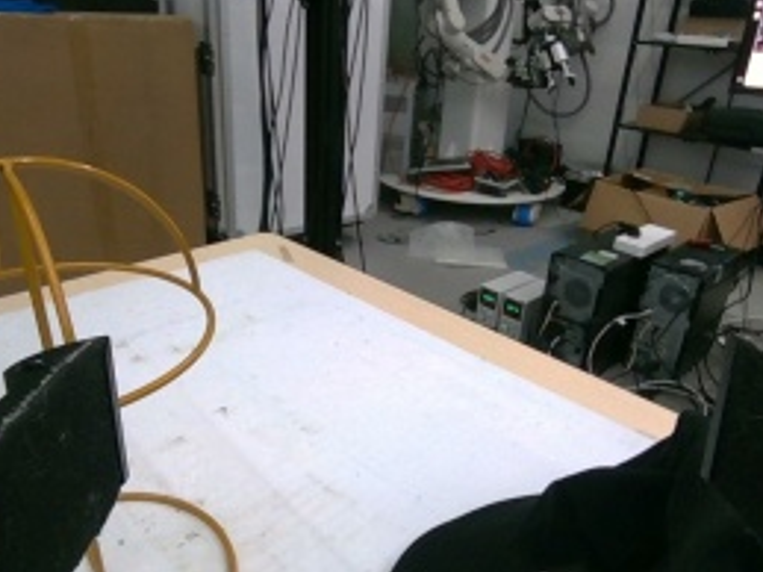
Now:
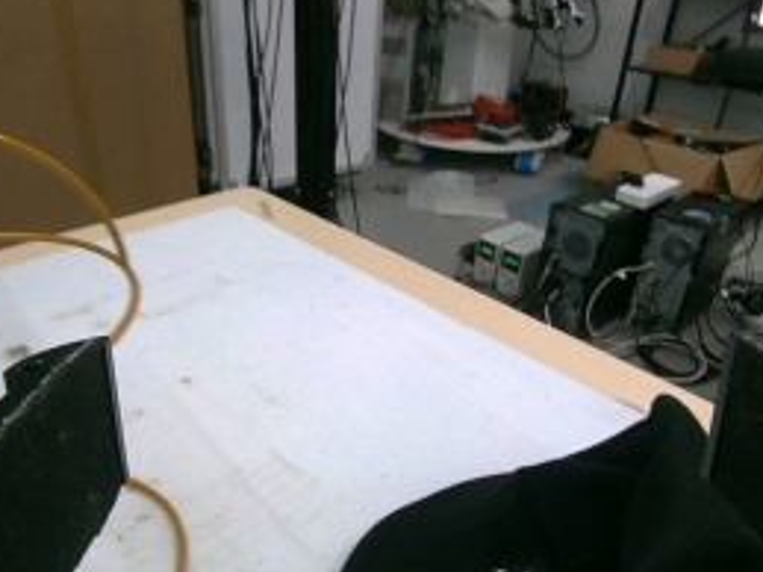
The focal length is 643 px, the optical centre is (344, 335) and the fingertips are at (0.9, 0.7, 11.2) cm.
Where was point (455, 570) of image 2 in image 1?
out of view
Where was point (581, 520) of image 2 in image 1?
[621, 521]
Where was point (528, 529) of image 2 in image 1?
[569, 536]
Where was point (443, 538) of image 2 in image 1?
[483, 549]
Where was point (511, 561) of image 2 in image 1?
[553, 565]
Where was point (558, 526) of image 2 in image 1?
[598, 528]
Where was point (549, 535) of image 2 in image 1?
[589, 540]
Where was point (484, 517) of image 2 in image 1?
[524, 527]
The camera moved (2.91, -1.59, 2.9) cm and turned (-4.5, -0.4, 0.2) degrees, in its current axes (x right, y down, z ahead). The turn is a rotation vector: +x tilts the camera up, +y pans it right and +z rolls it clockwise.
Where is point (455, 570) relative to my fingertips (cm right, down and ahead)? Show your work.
Match in image 1: out of view, so can't triangulate
Depth by eye ≈ 32.4 cm
Right of the camera = (x - centre x) * depth / focal length = (455 - 344) * 32.4 / 643 = 5.6 cm
Down from the camera = (y - centre y) * depth / focal length = (570 - 335) * 32.4 / 643 = 11.8 cm
From the fingertips = (right, down, depth) - fingertips = (5.6, 11.8, 32.4) - (0.9, 0.7, 11.2) = (4.7, 11.1, 21.2) cm
Between the fingers? no
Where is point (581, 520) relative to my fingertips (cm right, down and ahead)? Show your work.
Match in image 1: (621, 521)
Lens distortion: small
With the camera's turn undone = (621, 521) rotated by (4.5, 0.4, -0.2) degrees = (622, 467)
Disparity in y = 467 - 520 = -53 px
Pixels from centre = 467 - 335 = 132 px
Depth = (focal length * move down - pixels from centre * move ahead) / disparity = (643 * (-1.59) - 132 * 2.9) / (-53) = (-1022.37 - 382.8) / (-53) = -1405.17 / (-53) = 26.5 cm
Right of the camera = (x - centre x) * depth / focal length = (581 - 344) * 26.5 / 643 = 9.8 cm
Down from the camera = (y - centre y) * depth / focal length = (520 - 335) * 26.5 / 643 = 7.6 cm
From the fingertips = (right, down, depth) - fingertips = (9.8, 7.6, 26.5) - (0.9, 0.7, 11.2) = (8.9, 6.9, 15.3) cm
Between the fingers? no
